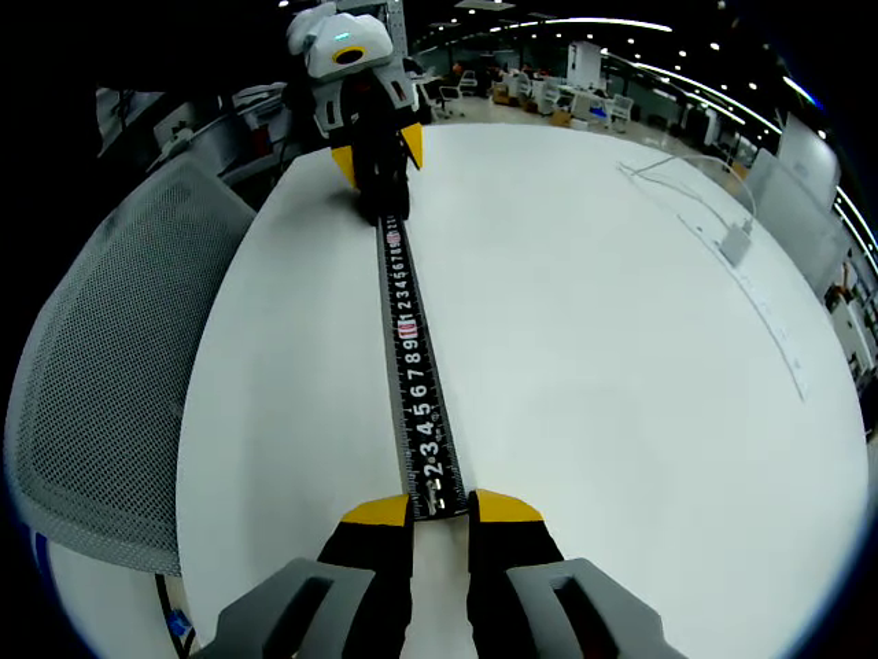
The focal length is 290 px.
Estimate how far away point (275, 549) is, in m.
0.106
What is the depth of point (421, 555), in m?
0.109
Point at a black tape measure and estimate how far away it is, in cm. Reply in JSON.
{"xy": [428, 456], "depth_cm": 12.3}
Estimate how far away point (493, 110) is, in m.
3.076
